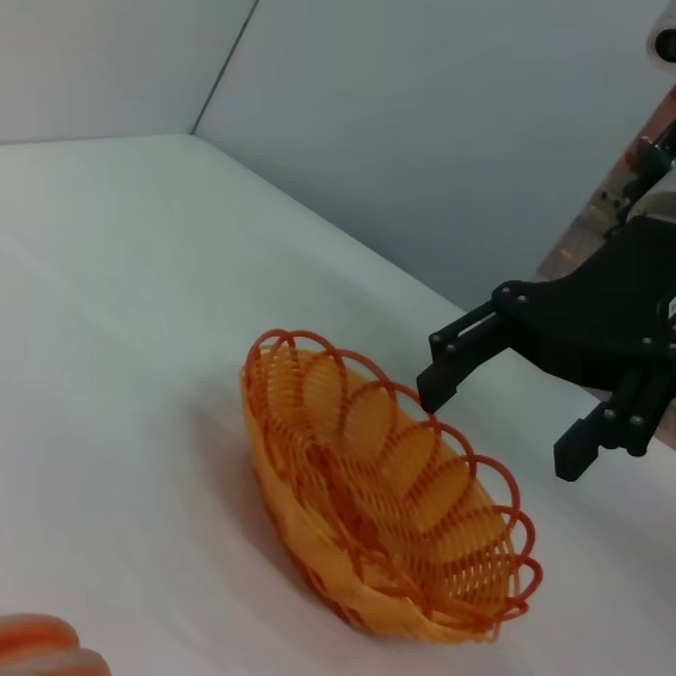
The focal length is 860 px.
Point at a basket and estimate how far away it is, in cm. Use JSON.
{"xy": [390, 527], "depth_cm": 39.7}
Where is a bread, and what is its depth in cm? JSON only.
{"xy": [11, 644], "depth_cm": 22.3}
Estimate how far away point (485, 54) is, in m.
0.72
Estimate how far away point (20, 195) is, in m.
0.54
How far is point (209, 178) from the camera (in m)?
0.74
